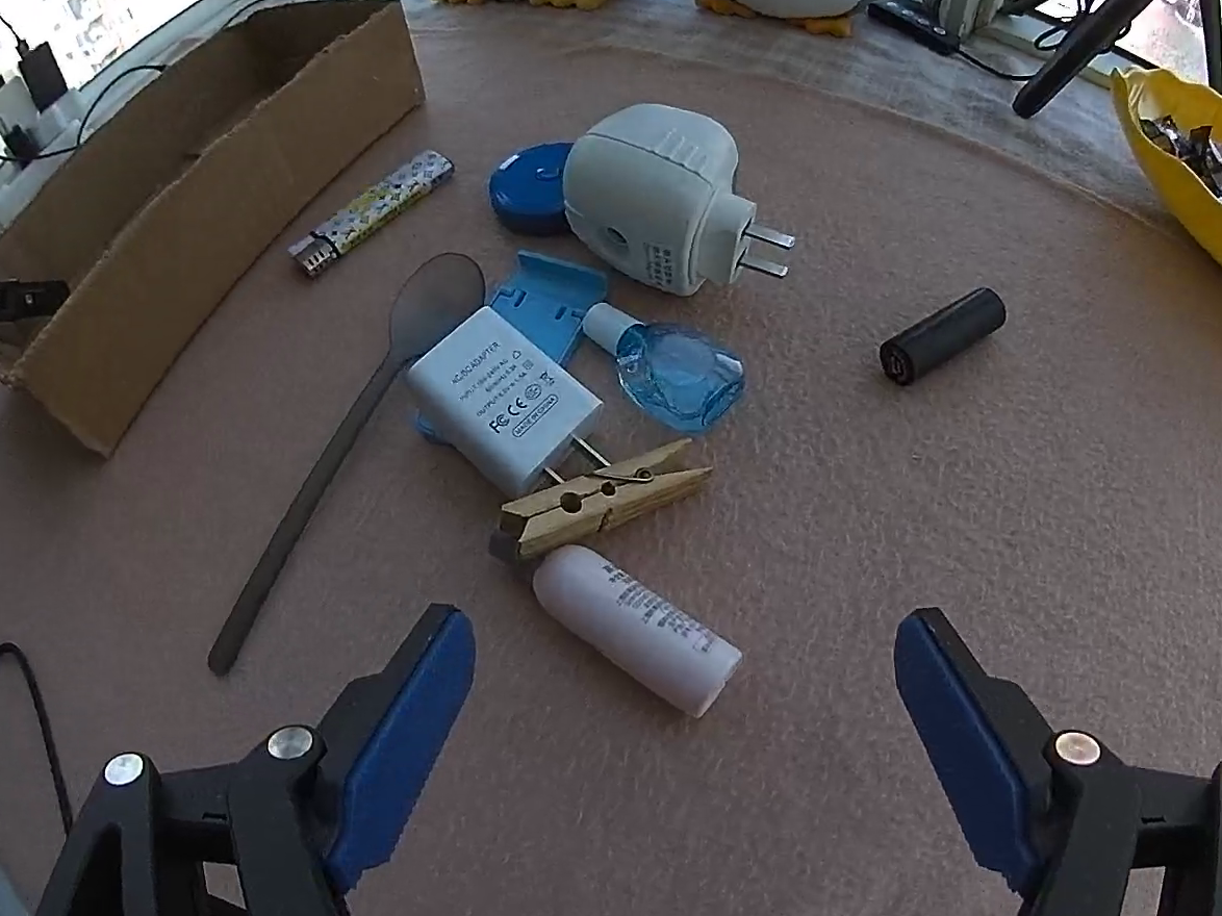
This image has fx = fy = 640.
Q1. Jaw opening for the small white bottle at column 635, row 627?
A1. Around 1.9 centimetres.

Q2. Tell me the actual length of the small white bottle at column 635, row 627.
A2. Around 5.3 centimetres.

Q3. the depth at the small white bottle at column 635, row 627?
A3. Around 14.6 centimetres.

